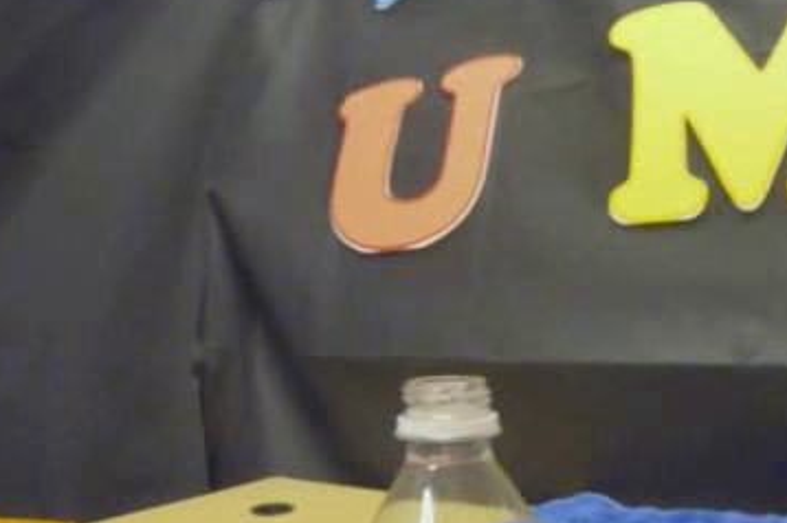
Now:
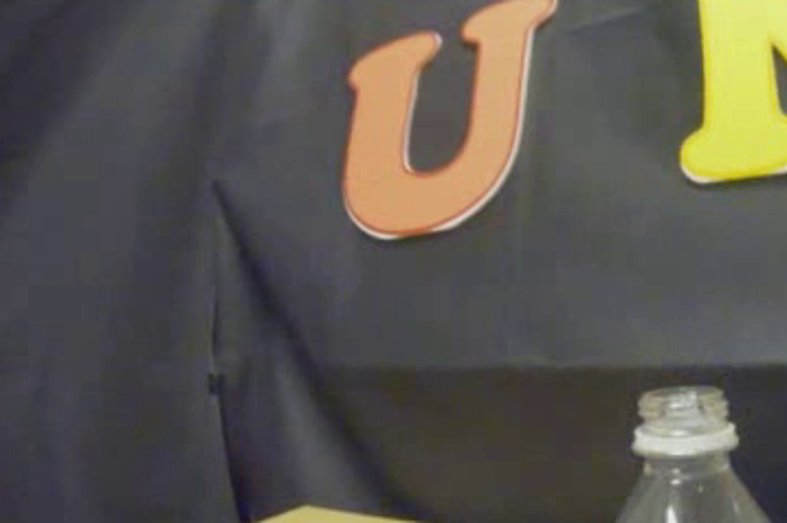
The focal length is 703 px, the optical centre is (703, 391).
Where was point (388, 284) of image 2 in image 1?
[361, 291]
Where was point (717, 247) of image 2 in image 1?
[632, 275]
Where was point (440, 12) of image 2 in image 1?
[424, 61]
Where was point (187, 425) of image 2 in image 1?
[170, 402]
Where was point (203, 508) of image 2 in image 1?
[178, 474]
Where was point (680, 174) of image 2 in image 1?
[608, 217]
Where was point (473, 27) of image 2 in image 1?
[451, 79]
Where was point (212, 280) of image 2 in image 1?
[200, 277]
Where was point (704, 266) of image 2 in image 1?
[619, 289]
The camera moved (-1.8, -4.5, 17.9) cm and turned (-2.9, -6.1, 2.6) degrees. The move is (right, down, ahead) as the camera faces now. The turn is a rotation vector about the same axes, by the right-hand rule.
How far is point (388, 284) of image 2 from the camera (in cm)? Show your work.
In image 1: (361, 291)
Lens distortion: too large to triangulate
Depth by eye ≈ 74.0 cm
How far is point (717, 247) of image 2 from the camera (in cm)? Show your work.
In image 1: (632, 275)
Lens distortion: too large to triangulate
Depth by eye ≈ 58.2 cm
